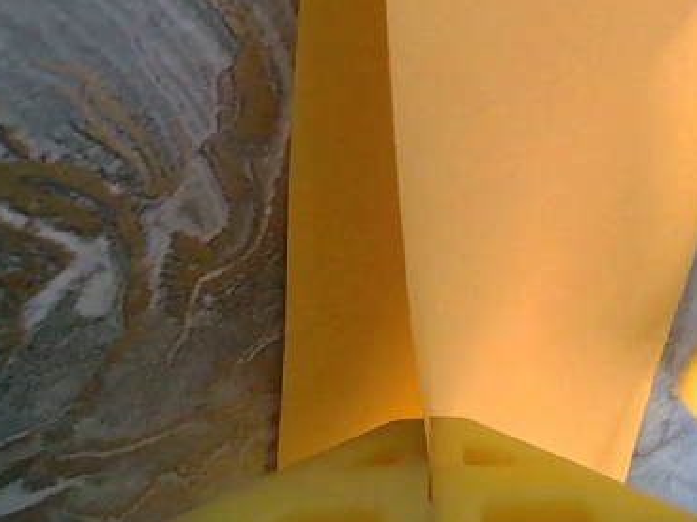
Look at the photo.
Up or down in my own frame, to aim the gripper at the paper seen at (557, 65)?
Up.
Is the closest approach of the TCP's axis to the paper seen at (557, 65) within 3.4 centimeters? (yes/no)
No
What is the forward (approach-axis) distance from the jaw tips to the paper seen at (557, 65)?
Roughly 2.9 centimeters.
